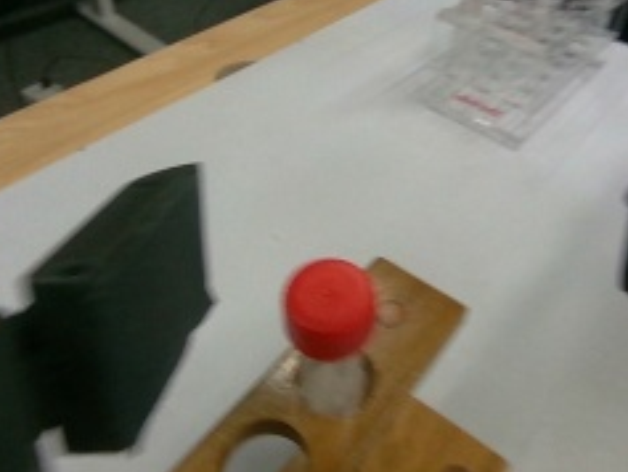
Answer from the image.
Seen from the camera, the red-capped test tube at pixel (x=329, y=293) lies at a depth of 12.5 centimeters.
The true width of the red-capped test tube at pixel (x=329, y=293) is 1.7 centimeters.
